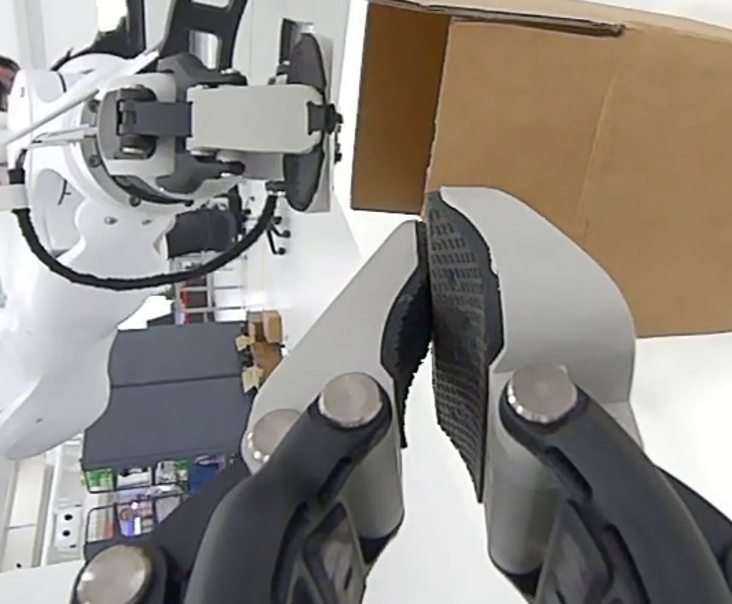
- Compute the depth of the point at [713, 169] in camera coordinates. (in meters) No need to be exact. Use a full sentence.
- The distance between the camera and the point at [713, 169] comes out to 0.14 m.
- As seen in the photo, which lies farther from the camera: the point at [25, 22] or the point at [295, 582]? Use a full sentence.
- Comparing the point at [295, 582] and the point at [25, 22], the more distant object is the point at [25, 22].
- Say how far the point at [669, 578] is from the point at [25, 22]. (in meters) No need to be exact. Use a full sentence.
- The real-world distance between the point at [669, 578] and the point at [25, 22] is approximately 7.09 m.
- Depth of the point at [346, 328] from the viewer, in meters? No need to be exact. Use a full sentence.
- Seen from the camera, the point at [346, 328] lies at a depth of 0.10 m.
